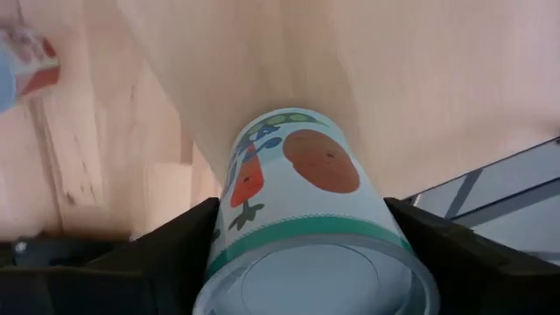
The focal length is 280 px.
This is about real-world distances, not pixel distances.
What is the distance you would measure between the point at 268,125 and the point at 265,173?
0.126 feet

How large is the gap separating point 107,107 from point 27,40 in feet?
0.236

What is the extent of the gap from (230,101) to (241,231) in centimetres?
8.1

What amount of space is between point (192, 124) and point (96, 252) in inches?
10.87

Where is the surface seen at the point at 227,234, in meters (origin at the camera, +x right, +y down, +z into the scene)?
(-0.012, 0.018, 0.068)

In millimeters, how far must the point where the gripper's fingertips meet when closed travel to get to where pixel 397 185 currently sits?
86

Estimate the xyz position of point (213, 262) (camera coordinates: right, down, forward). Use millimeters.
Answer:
(-15, 24, 65)

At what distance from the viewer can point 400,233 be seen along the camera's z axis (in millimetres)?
73

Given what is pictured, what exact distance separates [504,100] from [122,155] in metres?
0.314

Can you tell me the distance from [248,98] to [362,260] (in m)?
0.088

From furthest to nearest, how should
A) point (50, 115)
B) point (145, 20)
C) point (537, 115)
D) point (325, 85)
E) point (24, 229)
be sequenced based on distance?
point (24, 229) → point (50, 115) → point (537, 115) → point (325, 85) → point (145, 20)

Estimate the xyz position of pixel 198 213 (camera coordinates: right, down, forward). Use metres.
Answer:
(-0.025, 0.017, 0.090)

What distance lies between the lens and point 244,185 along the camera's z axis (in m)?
0.081

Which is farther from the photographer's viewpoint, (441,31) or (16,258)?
(16,258)

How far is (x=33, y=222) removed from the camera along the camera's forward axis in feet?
1.012

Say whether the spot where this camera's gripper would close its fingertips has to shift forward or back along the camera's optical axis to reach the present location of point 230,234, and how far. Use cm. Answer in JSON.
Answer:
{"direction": "back", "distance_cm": 4.2}

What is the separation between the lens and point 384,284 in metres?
0.078

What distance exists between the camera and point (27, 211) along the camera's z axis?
0.302 m

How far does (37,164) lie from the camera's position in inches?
11.04

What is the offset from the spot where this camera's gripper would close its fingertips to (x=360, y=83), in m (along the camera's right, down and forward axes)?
(0.029, -0.055, 0.028)

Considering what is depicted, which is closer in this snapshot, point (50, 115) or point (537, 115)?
point (537, 115)

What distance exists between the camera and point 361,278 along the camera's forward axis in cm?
7.6

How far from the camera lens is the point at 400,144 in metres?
0.157

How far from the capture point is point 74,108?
0.261 m

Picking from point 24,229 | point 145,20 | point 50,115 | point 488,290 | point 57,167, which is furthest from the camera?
point 24,229

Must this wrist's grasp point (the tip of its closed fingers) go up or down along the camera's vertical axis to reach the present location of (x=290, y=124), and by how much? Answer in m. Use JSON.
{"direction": "up", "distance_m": 0.032}

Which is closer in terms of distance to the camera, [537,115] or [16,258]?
[537,115]
